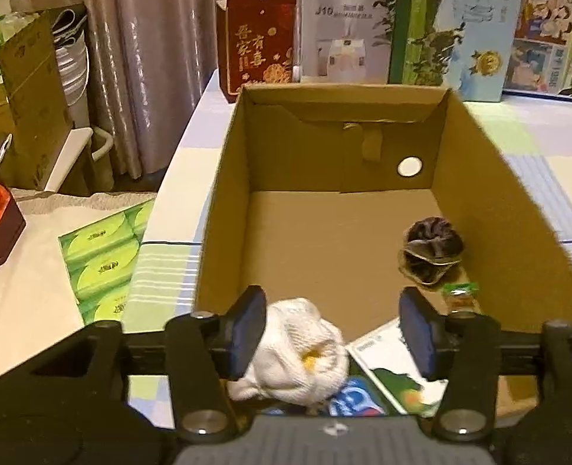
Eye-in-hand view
Measured from the camera, the spot at (157,216) sits behind the spot at (213,237) by 200 mm.
Of the two, the spot at (538,57) and the spot at (292,86), the farther is the spot at (538,57).
The spot at (40,367) is at a depth of 77 mm.
The camera is separated from the spot at (325,62) by 619 mm.
The spot at (546,199) is at a depth of 471 mm.
In the real scene, the spot at (325,62) and the spot at (292,86) are separated by 244 mm, point to point.
